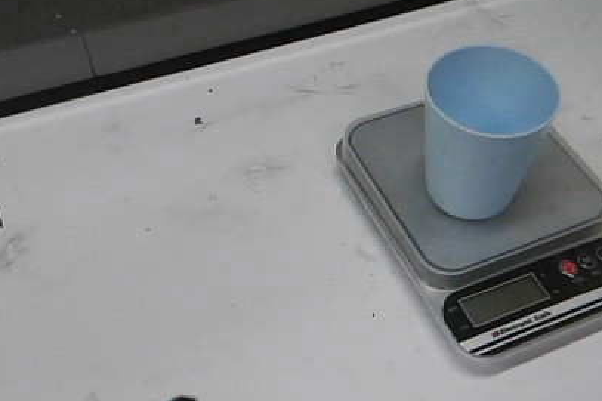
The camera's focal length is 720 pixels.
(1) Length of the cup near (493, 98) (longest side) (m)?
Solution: around 0.098m
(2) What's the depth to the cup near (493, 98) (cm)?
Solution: Close to 44.3cm.
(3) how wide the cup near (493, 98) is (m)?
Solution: About 0.067m, judging by the image.
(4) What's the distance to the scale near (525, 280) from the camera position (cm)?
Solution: Maybe 45.0cm.
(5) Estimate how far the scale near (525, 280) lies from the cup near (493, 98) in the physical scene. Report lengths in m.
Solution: Best guess: 0.113m.
